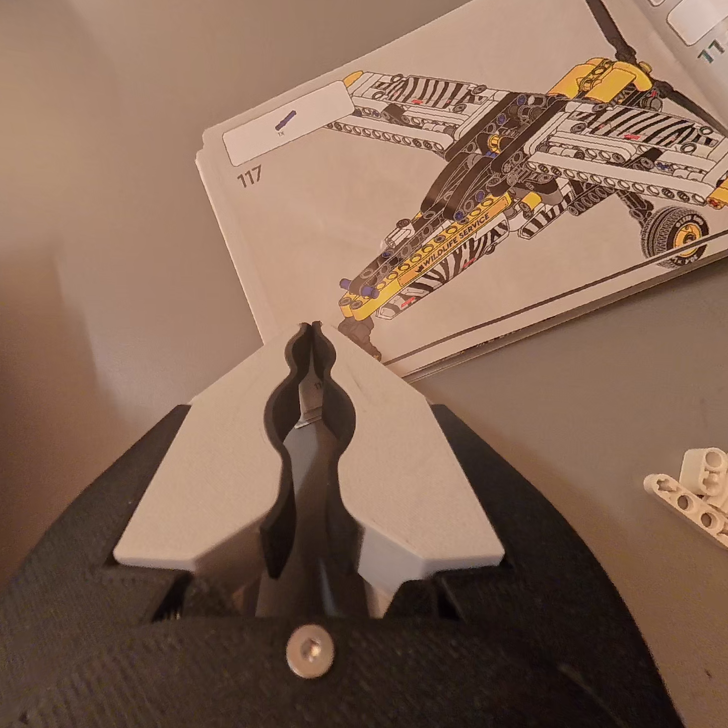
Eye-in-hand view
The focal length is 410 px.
Quick one: depth of the grey table at (95, 100), in millimeters? Leave out the unit.
178
Quick one: depth of the open instruction booklet at (436, 216), in millimeters? Leave out the unit.
168
Quick one: depth of the point at (627, 449), in millimeters? Leave out the unit.
150
Quick one: depth of the point at (602, 587), in millimeters? Leave out the unit.
65
Quick one: depth of the point at (344, 101), in millimeters? Leave out the unit.
182
Quick one: depth of the point at (697, 580), in millimeters? Leave out the unit.
140
Tell me if the point at (6, 106) is farther away than the point at (577, 517).
Yes.
